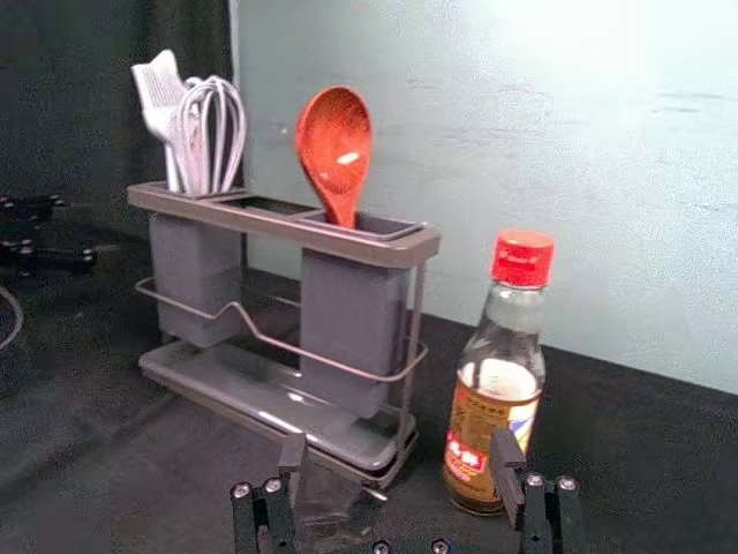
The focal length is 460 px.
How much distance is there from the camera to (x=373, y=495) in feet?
0.928

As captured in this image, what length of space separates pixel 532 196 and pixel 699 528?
1.823 feet

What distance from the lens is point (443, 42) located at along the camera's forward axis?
74.5 centimetres

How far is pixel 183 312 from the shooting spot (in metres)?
0.354

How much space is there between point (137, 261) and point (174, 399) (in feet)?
1.171

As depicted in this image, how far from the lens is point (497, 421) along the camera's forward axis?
247mm

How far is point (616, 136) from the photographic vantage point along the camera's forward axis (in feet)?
2.208

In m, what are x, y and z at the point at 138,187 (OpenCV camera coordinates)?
(-0.173, -0.068, 0.340)

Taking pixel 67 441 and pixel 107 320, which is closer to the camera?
pixel 67 441

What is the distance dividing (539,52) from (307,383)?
641 mm

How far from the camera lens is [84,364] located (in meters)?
0.395

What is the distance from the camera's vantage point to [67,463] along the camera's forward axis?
289 mm

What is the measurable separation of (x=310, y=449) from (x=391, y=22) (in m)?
0.729

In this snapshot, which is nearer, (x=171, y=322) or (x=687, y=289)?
(x=171, y=322)

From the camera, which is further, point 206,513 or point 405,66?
point 405,66

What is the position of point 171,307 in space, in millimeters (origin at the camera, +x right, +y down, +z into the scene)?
(-156, 23, 360)

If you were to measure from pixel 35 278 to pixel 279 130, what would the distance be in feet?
1.747

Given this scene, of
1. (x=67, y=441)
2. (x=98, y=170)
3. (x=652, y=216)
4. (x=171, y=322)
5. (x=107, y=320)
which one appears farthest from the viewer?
(x=98, y=170)

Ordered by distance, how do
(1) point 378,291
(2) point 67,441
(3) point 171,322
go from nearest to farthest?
1. (1) point 378,291
2. (2) point 67,441
3. (3) point 171,322

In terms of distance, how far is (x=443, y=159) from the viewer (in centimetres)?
79.9

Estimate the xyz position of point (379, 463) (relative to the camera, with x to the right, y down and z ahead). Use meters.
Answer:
(0.007, 0.117, 0.287)

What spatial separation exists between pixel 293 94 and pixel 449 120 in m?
0.324

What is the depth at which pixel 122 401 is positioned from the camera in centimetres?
35.2
